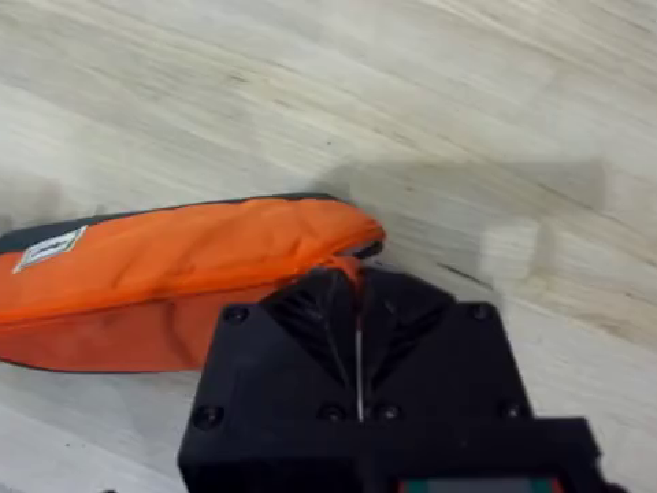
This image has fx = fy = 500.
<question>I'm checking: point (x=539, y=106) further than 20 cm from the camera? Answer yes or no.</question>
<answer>Yes</answer>
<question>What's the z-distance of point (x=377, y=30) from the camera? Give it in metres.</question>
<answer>The camera is 0.291 m from point (x=377, y=30).</answer>
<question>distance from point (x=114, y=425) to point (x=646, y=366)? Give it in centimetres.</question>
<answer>32.0 cm or so.</answer>
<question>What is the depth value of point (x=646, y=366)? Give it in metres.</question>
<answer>0.285 m from the camera.</answer>
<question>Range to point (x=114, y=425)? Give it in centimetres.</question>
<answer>It's 31.3 cm away.</answer>
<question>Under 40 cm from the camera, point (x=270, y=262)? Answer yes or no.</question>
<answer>Yes</answer>
